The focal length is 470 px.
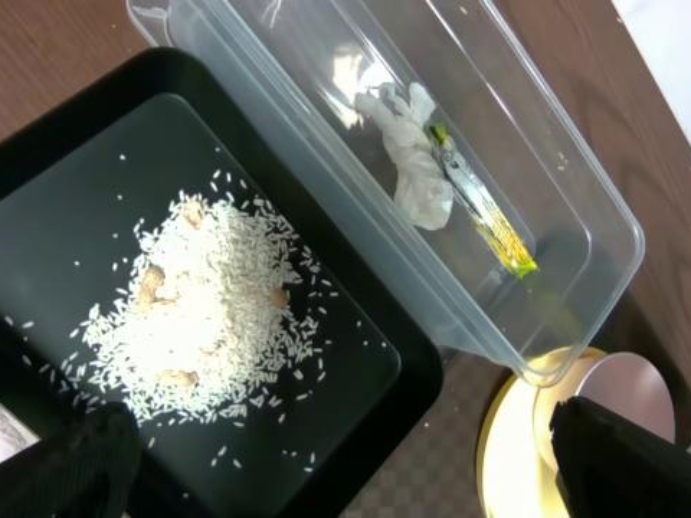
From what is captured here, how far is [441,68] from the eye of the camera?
1.096ft

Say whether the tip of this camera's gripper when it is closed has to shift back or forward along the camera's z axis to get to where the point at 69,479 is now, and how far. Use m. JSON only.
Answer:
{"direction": "back", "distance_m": 0.023}

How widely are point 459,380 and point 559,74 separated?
0.954ft

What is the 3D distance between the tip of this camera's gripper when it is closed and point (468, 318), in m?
0.172

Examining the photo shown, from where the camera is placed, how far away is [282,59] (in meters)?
0.319

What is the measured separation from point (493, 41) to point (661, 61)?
0.290m

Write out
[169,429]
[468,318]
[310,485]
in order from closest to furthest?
[468,318]
[169,429]
[310,485]

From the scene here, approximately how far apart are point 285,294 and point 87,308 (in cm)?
11.7

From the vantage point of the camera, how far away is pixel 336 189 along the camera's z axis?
25.2 centimetres

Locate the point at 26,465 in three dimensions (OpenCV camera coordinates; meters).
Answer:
(-0.045, 0.029, 0.065)

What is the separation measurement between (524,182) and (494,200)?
25 mm

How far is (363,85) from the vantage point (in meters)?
0.340

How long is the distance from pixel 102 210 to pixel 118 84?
0.072 meters

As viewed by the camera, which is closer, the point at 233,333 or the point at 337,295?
the point at 233,333

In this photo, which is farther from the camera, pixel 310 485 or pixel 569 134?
pixel 310 485

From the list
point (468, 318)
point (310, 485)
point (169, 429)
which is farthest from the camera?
point (310, 485)

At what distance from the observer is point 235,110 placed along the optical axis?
27.1 centimetres

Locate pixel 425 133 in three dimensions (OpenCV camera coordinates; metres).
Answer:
(0.054, -0.085, 0.316)

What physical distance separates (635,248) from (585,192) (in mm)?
46

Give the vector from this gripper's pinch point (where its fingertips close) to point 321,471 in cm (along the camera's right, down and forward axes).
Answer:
(-1.4, 10.7, 21.4)

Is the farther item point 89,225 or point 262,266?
point 262,266

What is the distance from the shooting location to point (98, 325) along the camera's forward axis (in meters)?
0.265

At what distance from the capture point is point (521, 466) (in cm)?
37.5

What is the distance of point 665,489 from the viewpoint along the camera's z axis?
6.5 cm

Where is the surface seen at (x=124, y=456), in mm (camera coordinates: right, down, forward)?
(-43, 38, 89)

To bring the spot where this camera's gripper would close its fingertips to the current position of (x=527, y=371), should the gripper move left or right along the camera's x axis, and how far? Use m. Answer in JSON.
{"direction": "right", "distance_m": 0.101}

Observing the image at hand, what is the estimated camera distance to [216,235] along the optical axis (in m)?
0.294
